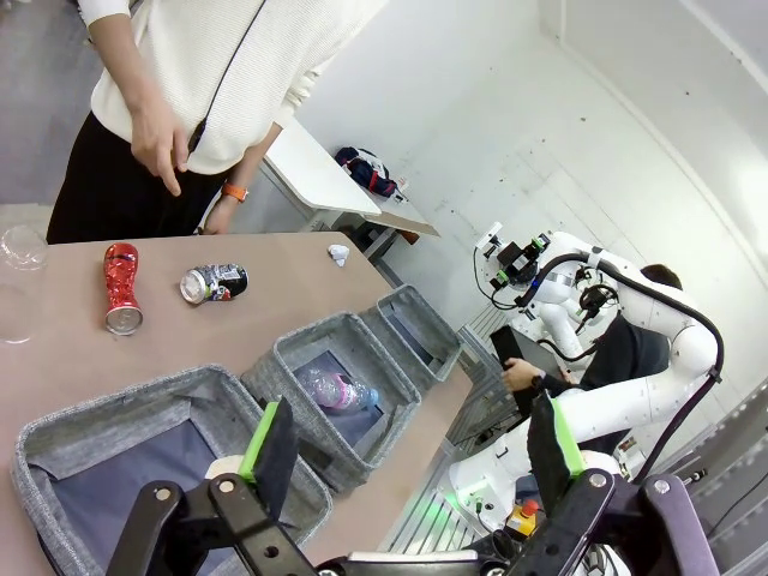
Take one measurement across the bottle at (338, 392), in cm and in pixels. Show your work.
True size ≈ 5.9 cm
Edge pixels: (334, 410), (343, 375)
Size in the image = √((343 − 334)² + (410 − 375)²) = 36 px
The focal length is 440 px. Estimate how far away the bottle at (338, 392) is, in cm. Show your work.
Distance from the camera = focal length × true size / size in the image = 440 × 5.9 / 36 = 72.1 cm
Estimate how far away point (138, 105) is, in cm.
52.8
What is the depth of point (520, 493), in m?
1.101
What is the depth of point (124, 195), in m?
0.675
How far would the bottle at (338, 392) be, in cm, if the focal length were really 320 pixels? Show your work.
Distance from the camera = focal length × true size / size in the image = 320 × 5.9 / 36 = 52.4 cm
